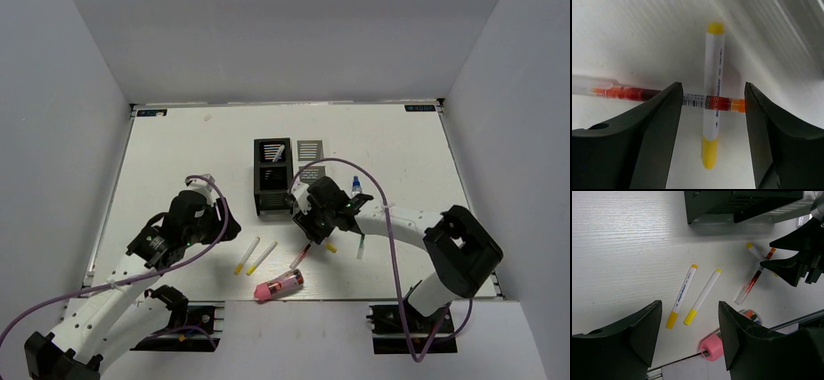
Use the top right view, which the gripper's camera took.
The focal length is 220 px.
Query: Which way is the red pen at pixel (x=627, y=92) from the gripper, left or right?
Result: Left
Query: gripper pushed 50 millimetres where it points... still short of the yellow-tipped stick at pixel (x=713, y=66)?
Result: No
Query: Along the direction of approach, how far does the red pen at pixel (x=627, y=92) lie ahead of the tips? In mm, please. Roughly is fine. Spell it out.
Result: Five millimetres
